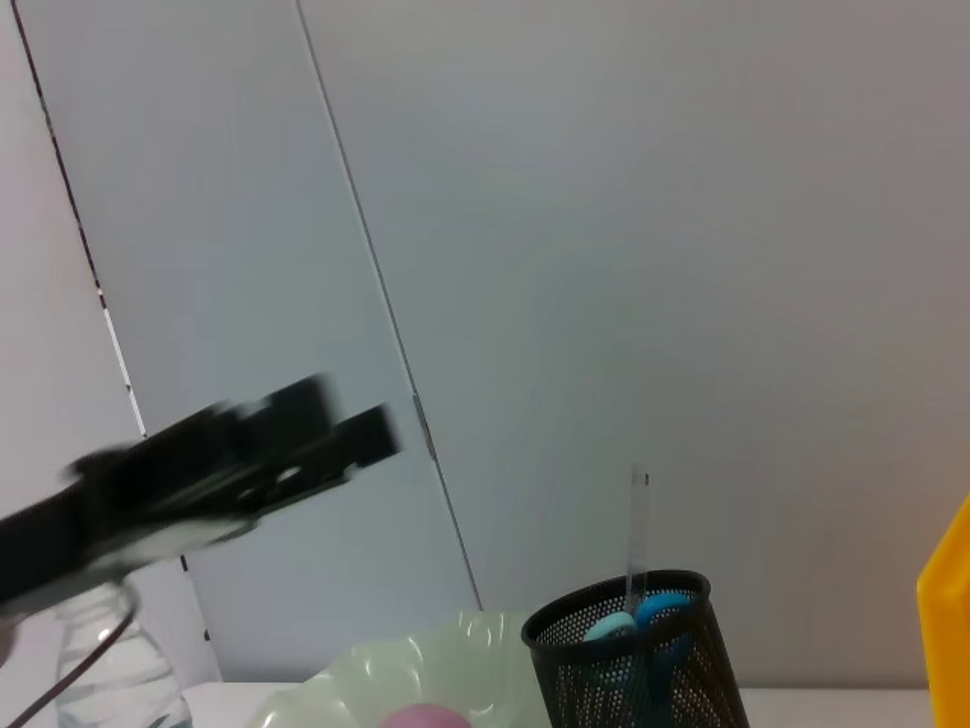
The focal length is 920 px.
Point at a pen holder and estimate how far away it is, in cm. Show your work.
Location: (661, 675)
Opposite edges: (543, 691), (721, 641)
Apparent size = √((721 - 543)² + (691 - 641)²) = 185 px
Physical size ≈ 7.4 cm
Distance = focal length × physical size / apparent size = 920 × 7.4 / 185 = 36.8 cm
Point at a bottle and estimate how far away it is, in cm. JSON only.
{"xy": [129, 689], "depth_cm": 45.3}
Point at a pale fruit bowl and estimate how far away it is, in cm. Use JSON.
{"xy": [470, 666], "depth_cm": 60.2}
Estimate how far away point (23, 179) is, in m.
0.873
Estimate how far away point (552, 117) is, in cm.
52.0
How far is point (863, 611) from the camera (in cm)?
46.9
